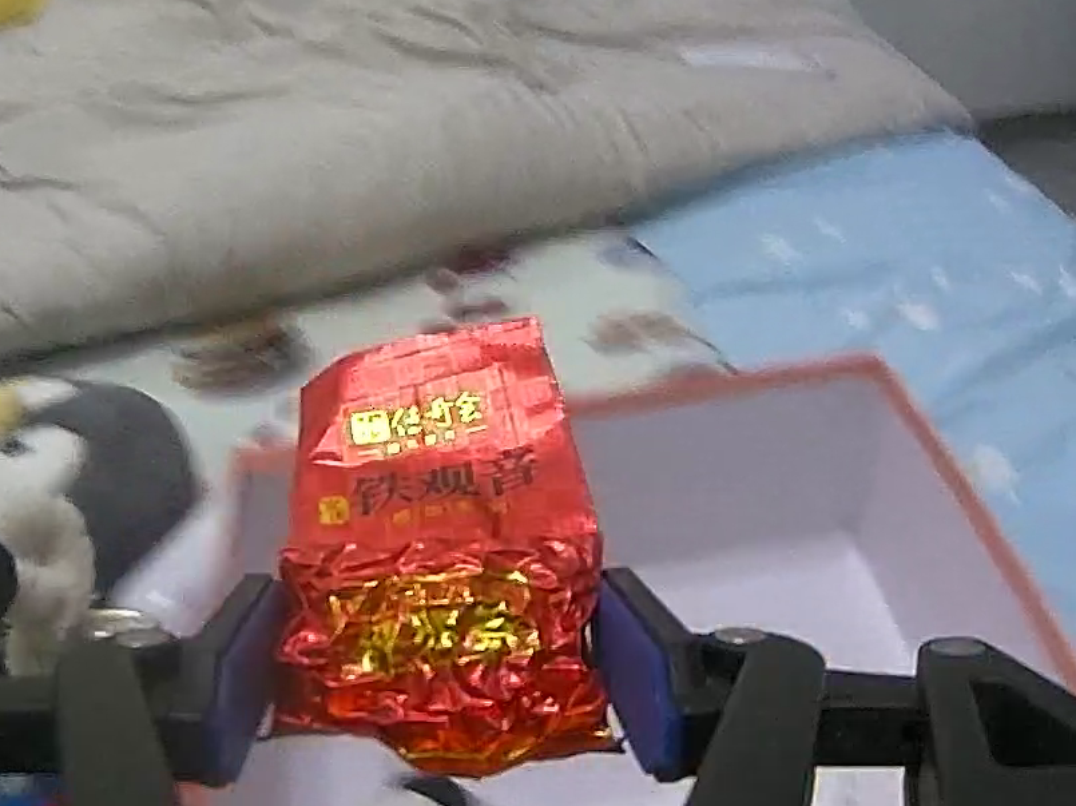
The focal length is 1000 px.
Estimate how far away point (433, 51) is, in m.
0.933
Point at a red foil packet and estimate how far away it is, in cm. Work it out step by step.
Pixel: (444, 548)
Edges: (280, 559), (600, 542)
Apparent span = √((600 − 280)² + (559 − 542)²) = 320 px
Physical span ≈ 4.9 cm
Depth = focal length × physical span ÷ apparent span = 1000 × 4.9 ÷ 320 = 15.3 cm
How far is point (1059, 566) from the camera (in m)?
0.459
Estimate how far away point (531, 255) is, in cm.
75.9
